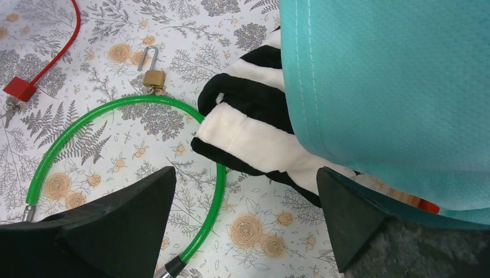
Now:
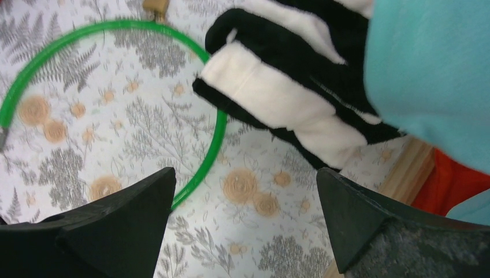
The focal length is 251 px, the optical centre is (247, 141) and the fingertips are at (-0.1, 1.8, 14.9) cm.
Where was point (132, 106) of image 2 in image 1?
[140, 169]
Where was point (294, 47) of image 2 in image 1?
[274, 100]
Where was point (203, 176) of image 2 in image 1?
[211, 225]
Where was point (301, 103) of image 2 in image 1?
[288, 147]
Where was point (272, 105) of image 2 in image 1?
[262, 152]
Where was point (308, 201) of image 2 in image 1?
[314, 237]
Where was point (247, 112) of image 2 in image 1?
[241, 161]
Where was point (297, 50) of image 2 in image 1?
[276, 102]
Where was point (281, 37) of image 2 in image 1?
[261, 93]
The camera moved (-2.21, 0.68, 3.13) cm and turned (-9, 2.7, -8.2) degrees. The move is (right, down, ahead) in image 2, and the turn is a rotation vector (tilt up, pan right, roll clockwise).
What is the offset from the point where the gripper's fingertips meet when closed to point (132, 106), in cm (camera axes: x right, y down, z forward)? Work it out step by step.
In image 1: (140, 169)
Lens distortion: small
Corrected for the turn = (140, 169) rotated by (9, -2.7, 8.2) degrees = (126, 113)
Parallax in y = 113 - 106 = 7 px, too small to triangulate
Estimated depth ≈ 33.3 cm
Right of the camera ≈ -15.4 cm
Down from the camera ≈ -4.8 cm
From the fingertips = (right, down, depth) - fingertips = (-15.4, -4.8, 33.3) - (-0.1, 1.8, 14.9) = (-15.3, -6.6, 18.4) cm
Between the fingers? no
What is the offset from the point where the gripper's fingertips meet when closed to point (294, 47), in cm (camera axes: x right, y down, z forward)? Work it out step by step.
In image 1: (274, 100)
Lens distortion: small
Corrected for the turn = (274, 100) rotated by (9, -2.7, 8.2) degrees = (272, 62)
Parallax in x = 272 - 294 = -22 px
Pixels from centre = 272 - 247 = 25 px
Depth = (focal length × move right - pixels from centre × move ahead) / parallax = (251 × (-2.21) - 25 × 3.13) / (-22) = (-554.71 - 78.25) / (-22) = -632.96 / (-22) = 28.8 cm
Right of the camera = (x - centre x) × depth / focal length = (294 - 247) × 28.8 / 251 = 5.4 cm
Down from the camera = (y - centre y) × depth / focal length = (47 - 141) × 28.8 / 251 = -10.8 cm
From the fingertips = (right, down, depth) - fingertips = (5.4, -10.8, 28.8) - (-0.1, 1.8, 14.9) = (5.5, -12.6, 13.9) cm
Between the fingers? no
